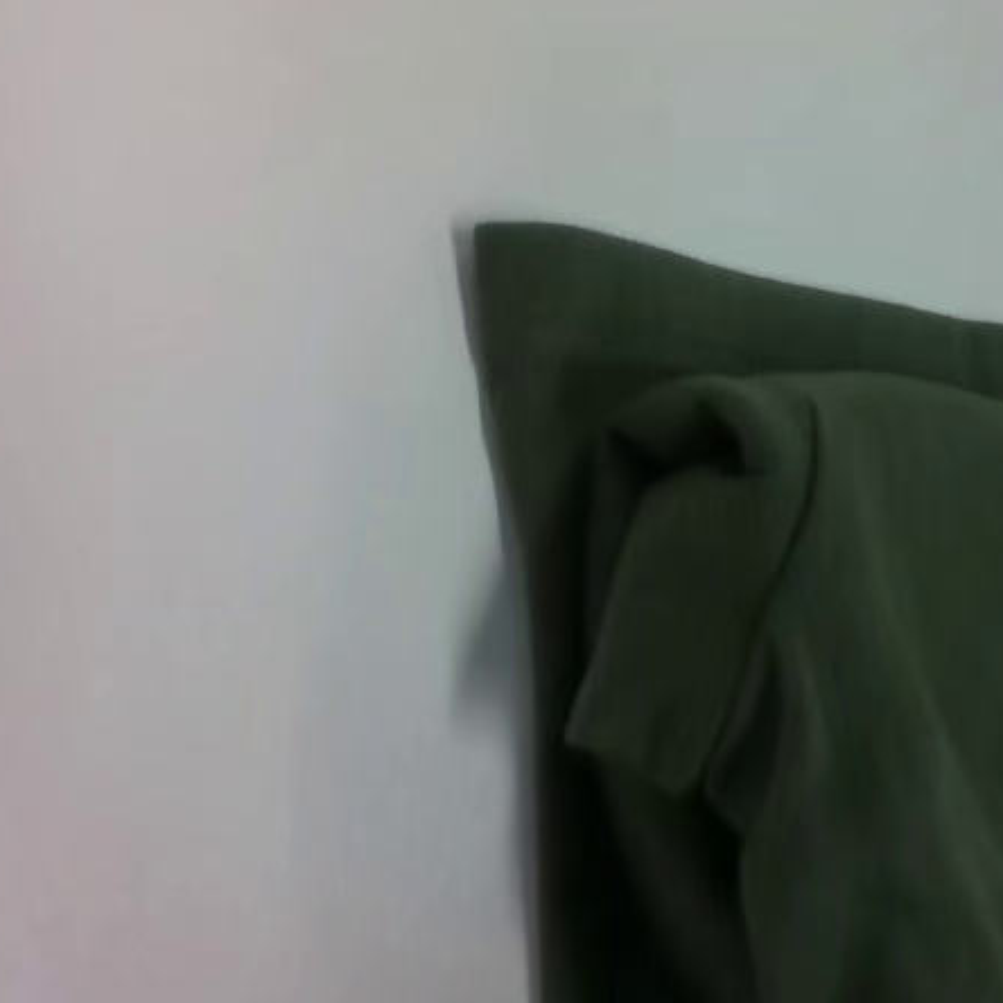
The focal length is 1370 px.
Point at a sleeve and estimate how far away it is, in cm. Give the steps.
Location: (705, 466)
Edges: (602, 758), (739, 380)
Span in pixels = sqrt((739 - 602)^2 + (758 - 380)^2) = 402 px
Actual span ≈ 5.2 cm
Depth = focal length * actual span / span in pixels = 1370 * 5.2 / 402 = 17.7 cm
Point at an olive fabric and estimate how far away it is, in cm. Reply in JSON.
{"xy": [967, 647], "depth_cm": 19.6}
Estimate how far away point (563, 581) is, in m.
0.192
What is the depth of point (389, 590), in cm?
18.0
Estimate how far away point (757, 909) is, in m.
0.171
